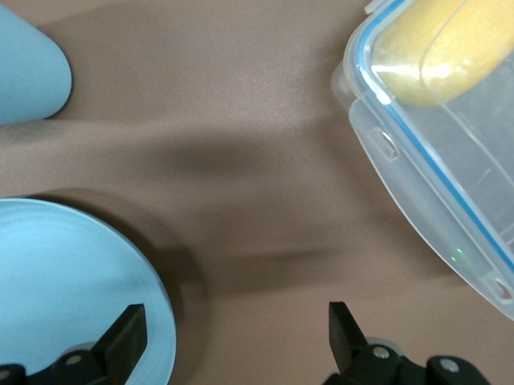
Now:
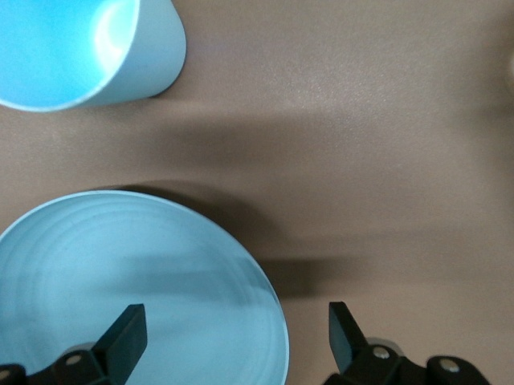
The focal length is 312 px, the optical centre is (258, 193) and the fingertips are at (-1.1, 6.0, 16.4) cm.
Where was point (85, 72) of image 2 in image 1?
out of view
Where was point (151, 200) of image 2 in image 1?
[57, 208]
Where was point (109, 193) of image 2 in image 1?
[20, 201]
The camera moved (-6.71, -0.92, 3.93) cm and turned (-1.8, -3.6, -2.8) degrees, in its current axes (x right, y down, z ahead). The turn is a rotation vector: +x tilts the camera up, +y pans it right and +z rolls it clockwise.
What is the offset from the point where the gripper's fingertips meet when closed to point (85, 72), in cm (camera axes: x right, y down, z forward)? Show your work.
In image 1: out of view, so can't triangulate
Depth by eye ≈ 16.6 cm
Right of the camera = (x − centre x) × depth / focal length = (85 − 258) × 16.6 / 312 = -9.2 cm
Down from the camera = (y − centre y) × depth / focal length = (72 − 193) × 16.6 / 312 = -6.4 cm
Offset = (right, down, depth) − fingertips = (-9.2, -6.4, 16.6) − (-1.1, 6.0, 16.4) = (-8.1, -12.4, 0.2) cm
Between the fingers? no
